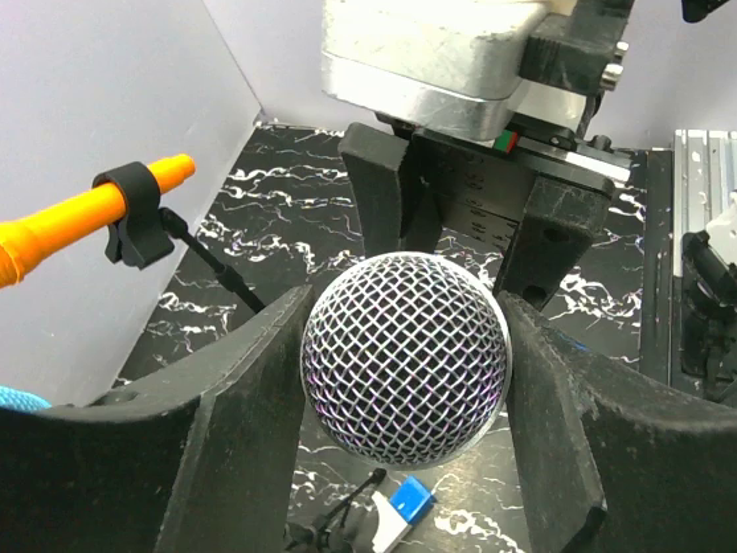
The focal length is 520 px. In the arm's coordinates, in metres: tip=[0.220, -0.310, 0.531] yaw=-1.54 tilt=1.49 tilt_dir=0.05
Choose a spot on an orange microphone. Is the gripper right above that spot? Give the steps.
Orange microphone: at (29, 238)
Going straight down, the gripper lands at: (405, 302)
Error right in the image: about -0.324 m
Error up in the image: about 0.155 m
Image right, in the arm's axes = (cos(yaw), sin(yaw)) = (cos(-1.54), sin(-1.54)) = (0.031, -1.000)
Image up, in the arm's axes = (-sin(yaw), cos(yaw)) = (1.000, 0.031)
Move = error right * image right + error up * image up = -0.324 * (0.031, -1.000) + 0.155 * (1.000, 0.031) = (0.145, 0.329) m
New position = tip + move = (0.220, -0.310) + (0.145, 0.329) = (0.365, 0.019) m
Length of the move = sqrt(0.145^2 + 0.329^2) = 0.360 m
Lined up (within 0.02 m)? 0.360 >= 0.02, so no
